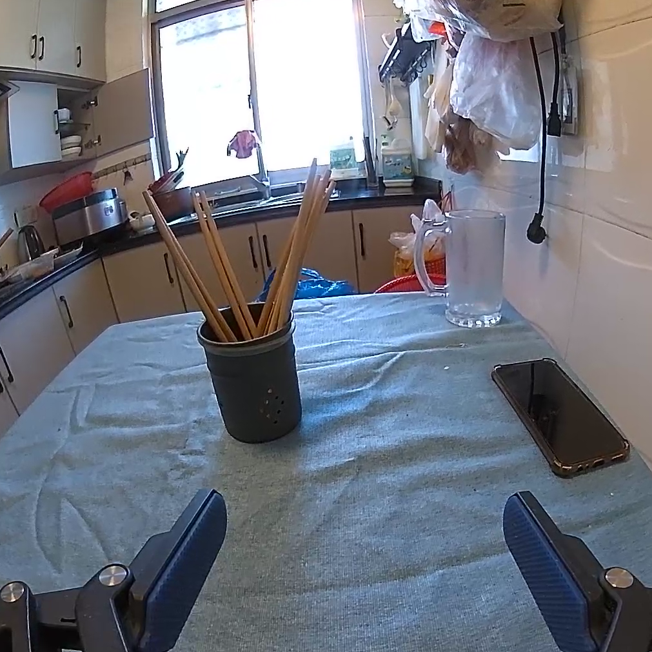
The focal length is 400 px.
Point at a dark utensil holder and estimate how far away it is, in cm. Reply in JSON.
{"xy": [255, 380], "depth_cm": 30.7}
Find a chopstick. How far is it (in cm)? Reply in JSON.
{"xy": [190, 276], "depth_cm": 30.2}
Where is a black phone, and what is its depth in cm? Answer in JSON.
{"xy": [570, 430], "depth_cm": 31.4}
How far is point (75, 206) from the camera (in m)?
1.22
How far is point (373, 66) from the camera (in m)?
1.49
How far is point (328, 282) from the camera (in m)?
0.93
